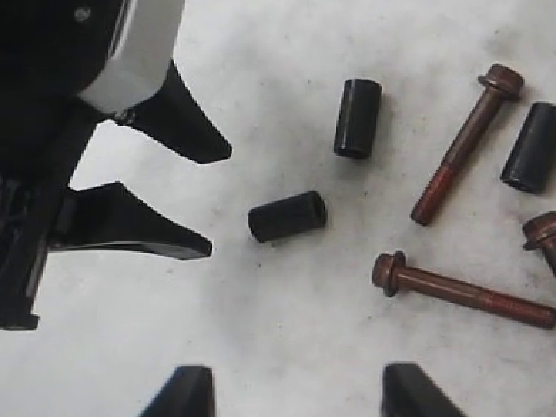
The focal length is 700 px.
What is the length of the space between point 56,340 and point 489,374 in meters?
0.239

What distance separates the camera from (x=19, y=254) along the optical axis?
0.800 ft

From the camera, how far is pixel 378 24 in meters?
0.338

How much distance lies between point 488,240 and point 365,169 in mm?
67

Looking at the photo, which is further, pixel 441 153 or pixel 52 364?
pixel 52 364

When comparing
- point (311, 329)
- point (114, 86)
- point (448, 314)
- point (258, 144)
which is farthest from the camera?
point (258, 144)

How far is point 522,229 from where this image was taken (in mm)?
282

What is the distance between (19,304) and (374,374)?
0.479 feet

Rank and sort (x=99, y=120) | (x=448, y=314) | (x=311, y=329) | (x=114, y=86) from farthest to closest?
1. (x=311, y=329)
2. (x=448, y=314)
3. (x=99, y=120)
4. (x=114, y=86)

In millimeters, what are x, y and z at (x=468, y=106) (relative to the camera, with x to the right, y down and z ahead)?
(84, -45, 306)

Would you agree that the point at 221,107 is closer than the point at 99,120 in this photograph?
No

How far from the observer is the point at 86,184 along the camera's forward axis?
16.12 inches

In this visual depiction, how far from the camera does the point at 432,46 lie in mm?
321

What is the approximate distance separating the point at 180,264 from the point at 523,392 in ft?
0.588

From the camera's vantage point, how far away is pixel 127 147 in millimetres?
400

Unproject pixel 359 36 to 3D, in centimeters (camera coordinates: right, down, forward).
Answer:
(4.0, -8.4, 34.2)

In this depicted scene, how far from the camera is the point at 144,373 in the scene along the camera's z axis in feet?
1.174

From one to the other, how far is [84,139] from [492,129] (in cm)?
16.7

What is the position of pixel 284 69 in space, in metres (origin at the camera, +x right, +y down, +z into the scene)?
(0.003, -0.071, 0.360)

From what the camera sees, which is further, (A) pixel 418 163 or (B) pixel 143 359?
(B) pixel 143 359

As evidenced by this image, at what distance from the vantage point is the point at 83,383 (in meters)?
0.377

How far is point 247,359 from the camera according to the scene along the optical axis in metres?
0.330

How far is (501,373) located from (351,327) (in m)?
0.067
